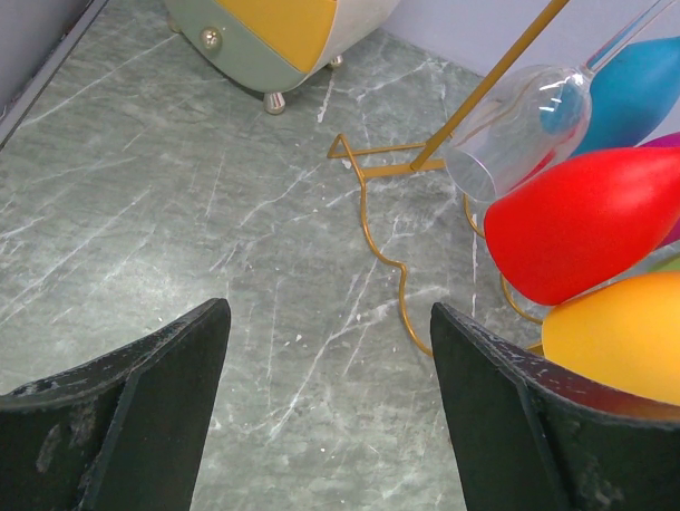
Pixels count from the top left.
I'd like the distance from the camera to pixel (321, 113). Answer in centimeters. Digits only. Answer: 54.2
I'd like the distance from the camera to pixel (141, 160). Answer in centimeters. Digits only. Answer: 43.4
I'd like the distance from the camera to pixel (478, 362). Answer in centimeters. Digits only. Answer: 10.8
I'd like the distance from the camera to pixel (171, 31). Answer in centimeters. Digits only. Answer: 51.4
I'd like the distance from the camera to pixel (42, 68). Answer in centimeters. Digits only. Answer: 44.6
